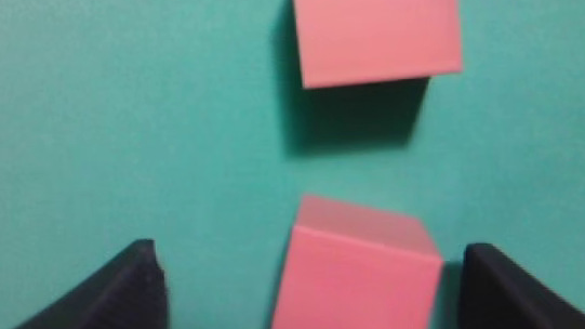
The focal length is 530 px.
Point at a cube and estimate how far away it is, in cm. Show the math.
Pixel: (362, 266)
Edges: (282, 278), (429, 312)
Size in the image = √((429 − 282)² + (312 − 278)²) = 151 px
Actual size ≈ 3.1 cm
Depth = focal length × actual size ÷ size in the image = 530 × 3.1 ÷ 151 = 10.9 cm
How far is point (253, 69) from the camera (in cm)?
13.5
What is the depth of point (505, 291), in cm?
9.4
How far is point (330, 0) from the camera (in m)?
0.107
